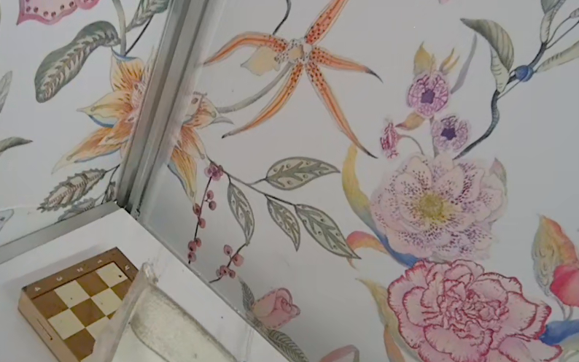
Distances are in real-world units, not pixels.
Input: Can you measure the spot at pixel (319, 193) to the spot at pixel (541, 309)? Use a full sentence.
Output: The spot at pixel (319, 193) and the spot at pixel (541, 309) sit about 23.8 centimetres from each other.
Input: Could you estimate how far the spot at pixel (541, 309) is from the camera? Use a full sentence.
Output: Along the camera's viewing axis, the spot at pixel (541, 309) is 48.7 centimetres out.
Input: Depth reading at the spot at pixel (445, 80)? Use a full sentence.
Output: From the lens, the spot at pixel (445, 80) is about 48.5 centimetres away.
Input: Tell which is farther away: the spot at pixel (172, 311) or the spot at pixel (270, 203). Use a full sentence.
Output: Depth comparison of the spot at pixel (172, 311) and the spot at pixel (270, 203): the farther is the spot at pixel (270, 203).
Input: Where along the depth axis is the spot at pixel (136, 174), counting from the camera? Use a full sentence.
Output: The spot at pixel (136, 174) is at a depth of 65.4 centimetres.
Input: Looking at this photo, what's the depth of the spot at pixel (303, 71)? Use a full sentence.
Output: The distance between the camera and the spot at pixel (303, 71) comes out to 54.1 centimetres.
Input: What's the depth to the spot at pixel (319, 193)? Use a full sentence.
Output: The camera sees the spot at pixel (319, 193) at a depth of 56.4 centimetres.
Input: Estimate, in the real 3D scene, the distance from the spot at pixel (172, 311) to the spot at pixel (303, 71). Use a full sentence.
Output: distance from the spot at pixel (172, 311) to the spot at pixel (303, 71) is roughly 34.4 centimetres
